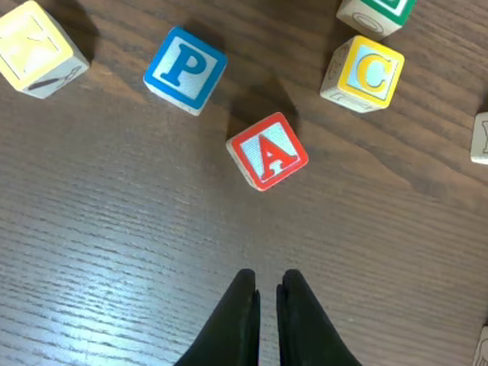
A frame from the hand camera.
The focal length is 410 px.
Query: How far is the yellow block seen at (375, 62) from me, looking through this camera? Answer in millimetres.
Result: roughly 207 millimetres
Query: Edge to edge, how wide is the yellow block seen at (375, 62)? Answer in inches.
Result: roughly 1.2 inches
